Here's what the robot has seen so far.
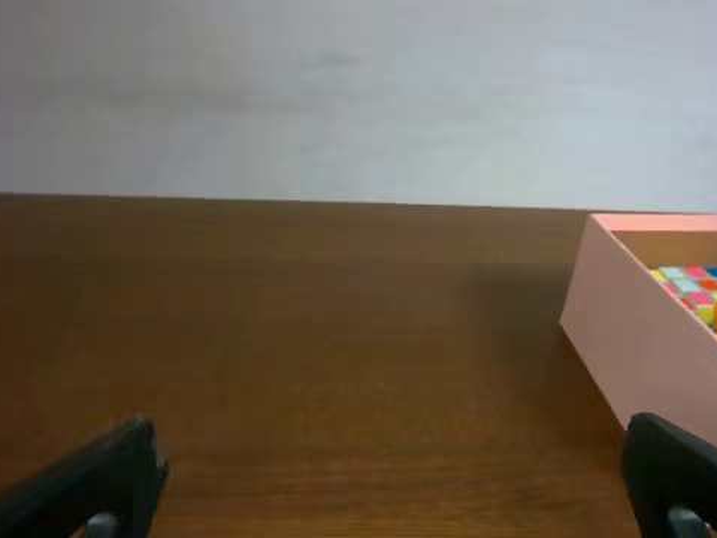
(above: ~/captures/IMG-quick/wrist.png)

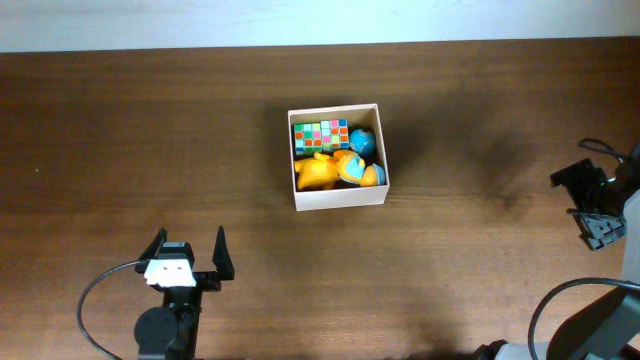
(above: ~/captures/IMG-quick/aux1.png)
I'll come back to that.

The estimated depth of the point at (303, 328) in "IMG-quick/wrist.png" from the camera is four hundred four millimetres.
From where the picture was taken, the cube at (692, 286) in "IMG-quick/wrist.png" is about three hundred forty-eight millimetres away.
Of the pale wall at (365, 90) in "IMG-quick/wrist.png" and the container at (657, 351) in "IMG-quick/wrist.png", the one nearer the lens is the container.
